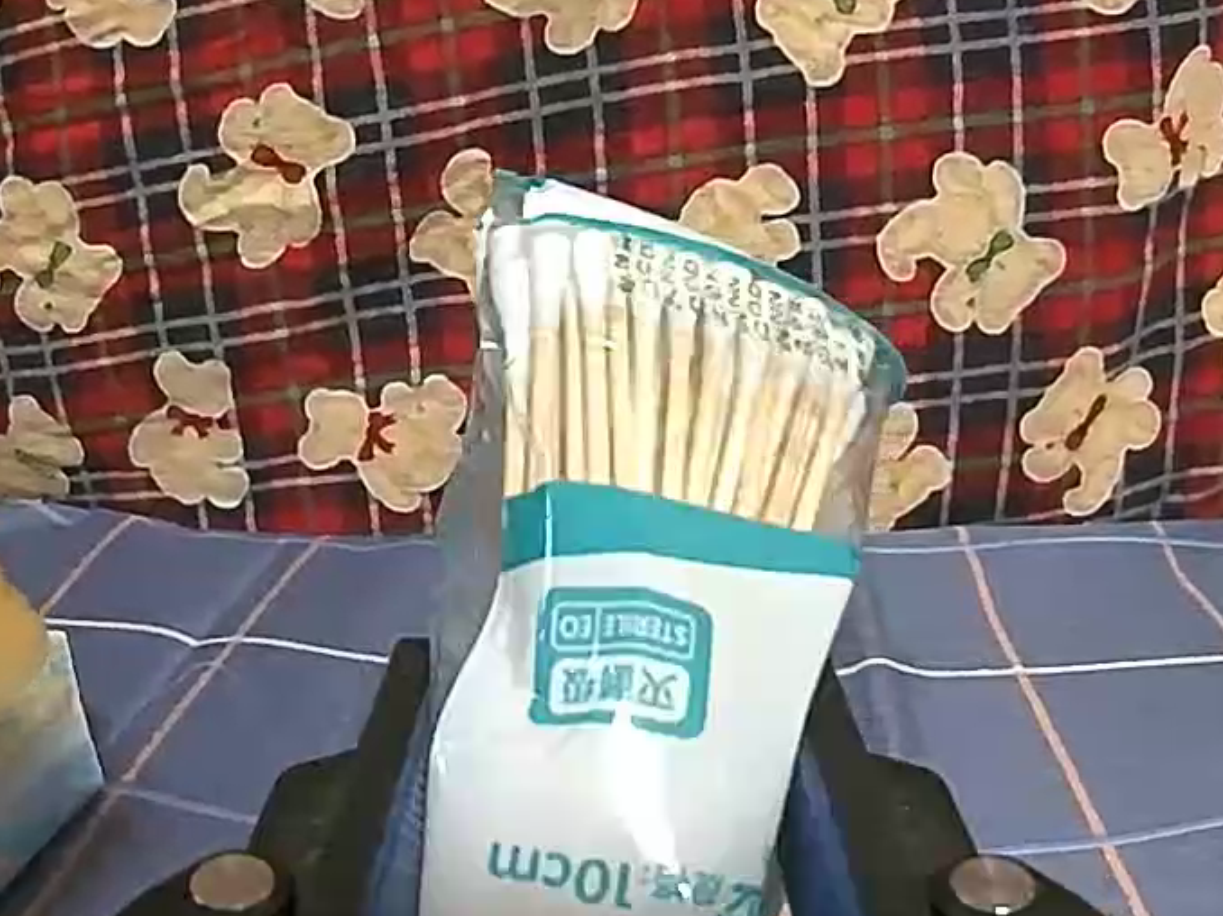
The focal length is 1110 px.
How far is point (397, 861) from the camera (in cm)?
8.6
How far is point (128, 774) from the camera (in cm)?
28.6
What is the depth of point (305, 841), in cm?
8.4
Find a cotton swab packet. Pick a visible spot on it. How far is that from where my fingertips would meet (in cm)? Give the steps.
Where the fingertips would meet: at (610, 690), depth ≈ 12.9 cm
Cotton swab packet: at (653, 514), depth ≈ 10.9 cm
Ahead = object depth − fingertip depth = 10.9 − 12.9 = -2.0 cm
Right of the fingertips ≈ 0.4 cm
Down from the fingertips ≈ -2.4 cm
Straight-line distance = √(ahead² + right² + down²) = √((-2.0)² + 0.4² + (-2.4)²) = 3.1 cm
